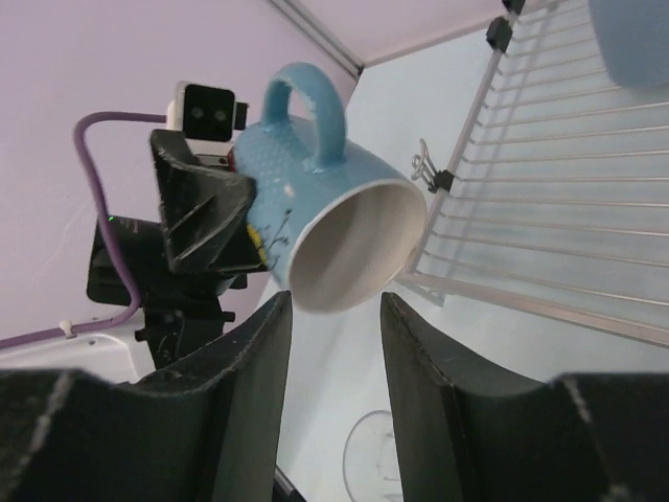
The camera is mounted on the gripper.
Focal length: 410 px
Operator: Does the pale blue cup at 338,220 surpass 3 centimeters in width? (yes/no)
Robot: Yes
Operator: Please compare the rack and the pale blue cup at 338,220 and say which is nearer to the camera. Reply in plain English.
Robot: The pale blue cup, by the look of it.
Operator: How far from the pale blue cup at 338,220 is the rack at 549,227? Reply in plain English.
Robot: Best guess: 27.8 centimeters.
